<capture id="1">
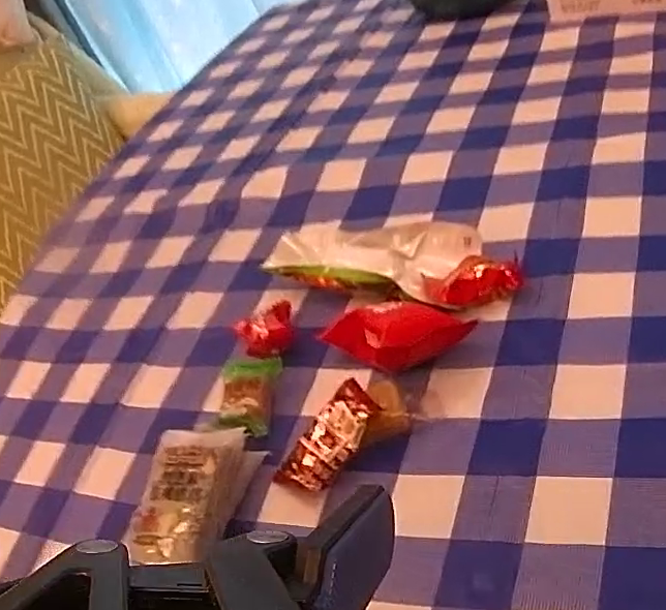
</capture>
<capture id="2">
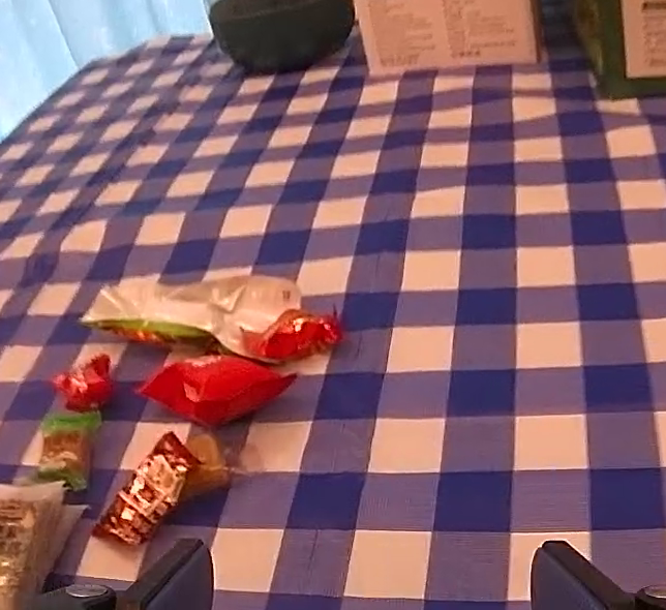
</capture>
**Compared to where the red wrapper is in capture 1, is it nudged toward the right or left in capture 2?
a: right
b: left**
b

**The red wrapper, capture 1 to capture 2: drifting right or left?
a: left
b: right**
a

